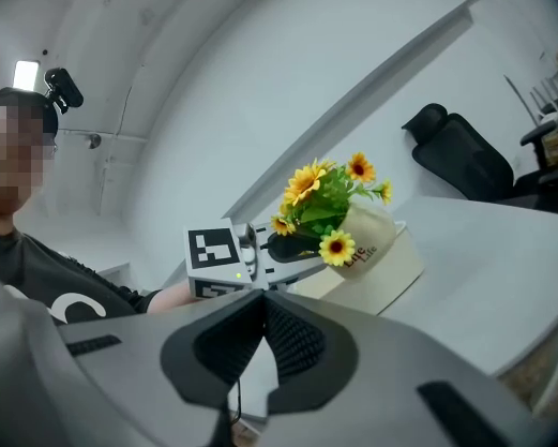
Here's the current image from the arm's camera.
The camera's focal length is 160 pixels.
Operator: From where this photo was taken, how far away is the spot at pixel x=394, y=284? Give it in centimeters. Reply in plain English.
Robot: Roughly 34.3 centimetres.
Operator: How much more remote from the camera is the spot at pixel x=244, y=118 than the cream pot near x=370, y=238? Give it in centimeters. Reply in plain English.
Robot: About 81.0 centimetres.
Operator: What distance separates the spot at pixel x=397, y=174 from the camera? Give it in centimeters. Reply in plain English.
Robot: Approximately 85.8 centimetres.
Operator: Tell me the distance between the camera and the spot at pixel x=373, y=209. Give it in centimeters. Reply in plain English.
Robot: About 21.0 centimetres from the camera.
Operator: So how far away from us is the spot at pixel x=225, y=168 in this picture? Give it in centimeters. Reply in plain English.
Robot: It's 114.4 centimetres away.
Operator: Could you work out the distance between the spot at pixel x=397, y=174 and the cream pot near x=370, y=238? Give it in centimeters. Reply in plain English.
Robot: Around 95.7 centimetres.
Operator: Give me the direct distance from the spot at pixel x=244, y=118 to the spot at pixel x=368, y=172. Give it in centimeters. Reply in plain English.
Robot: It's about 114.2 centimetres.
Operator: Do you think the spot at pixel x=150, y=263 or the spot at pixel x=368, y=172 is closer to the camera? Reply in plain English.
Robot: the spot at pixel x=368, y=172
